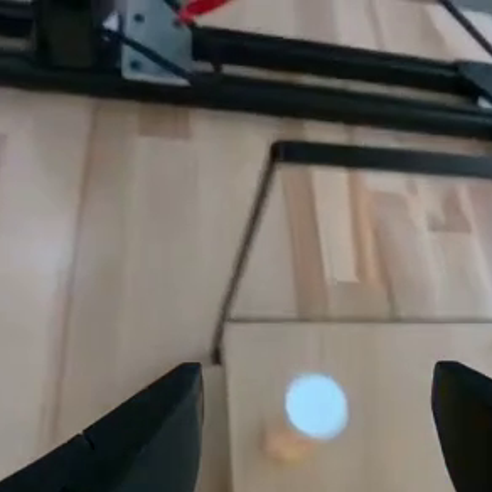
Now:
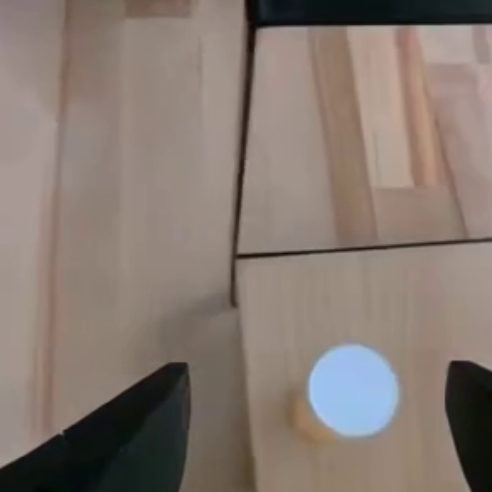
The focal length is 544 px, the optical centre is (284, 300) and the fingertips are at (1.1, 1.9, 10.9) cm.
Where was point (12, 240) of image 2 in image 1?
[33, 297]
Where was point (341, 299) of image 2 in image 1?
[303, 358]
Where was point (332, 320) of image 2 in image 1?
[297, 372]
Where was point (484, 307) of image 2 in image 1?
[411, 368]
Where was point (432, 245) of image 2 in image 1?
[373, 322]
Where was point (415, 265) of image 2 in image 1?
[360, 336]
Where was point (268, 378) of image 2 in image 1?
[246, 412]
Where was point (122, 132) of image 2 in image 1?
[130, 220]
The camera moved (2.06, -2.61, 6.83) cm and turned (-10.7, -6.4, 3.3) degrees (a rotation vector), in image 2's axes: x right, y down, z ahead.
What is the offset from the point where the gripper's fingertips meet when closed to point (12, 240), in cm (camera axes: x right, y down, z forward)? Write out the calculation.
Same point in image 1: (33, 297)
Lens distortion: small
Without the rotation = (33, 297) rotated by (10.7, 6.4, -3.3) degrees = (98, 209)
Parallax in x = 98 - 12 = 86 px
Pixels from centre = 98 - 284 = -186 px
Depth = (focal length * move right - pixels from centre * move ahead) / parallax = (544 * 2.06 - (-186) * 6.83) / 86 = (1120.64 - (-1270.38)) / 86 = 2391.02 / 86 = 27.8 cm
Right of the camera = (x - centre x) * depth / focal length = (12 - 284) * 27.8 / 544 = -13.9 cm
Down from the camera = (y - centre y) * depth / focal length = (240 - 300) * 27.8 / 544 = -3.1 cm
Offset = (right, down, depth) - fingertips = (-13.9, -3.1, 27.8) - (1.1, 1.9, 10.9) = (-15.0, -5.0, 16.9) cm
Is that point where the fingertips would close? no
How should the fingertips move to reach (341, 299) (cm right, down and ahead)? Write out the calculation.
Same point in image 1: (303, 358)
Lens distortion: small
Without the rotation = (303, 358) rotated by (10.7, 6.4, -3.3) degrees = (365, 253)
Parallax in y = 253 - 299 = -46 px
Pixels from centre = 253 - 300 = -47 px
Depth = (focal length * move down - pixels from centre * move ahead) / parallax = (544 * (-2.61) - (-47) * 6.83) / (-46) = (-1419.84 - (-321.01)) / (-46) = -1098.83 / (-46) = 23.9 cm
Right of the camera = (x - centre x) * depth / focal length = (341 - 284) * 23.9 / 544 = 2.5 cm
Down from the camera = (y - centre y) * depth / focal length = (299 - 300) * 23.9 / 544 = 0.0 cm
Offset = (right, down, depth) - fingertips = (2.5, 0.0, 23.9) - (1.1, 1.9, 10.9) = (1.4, -1.9, 13.0) cm
Is that point where the fingertips would close? no
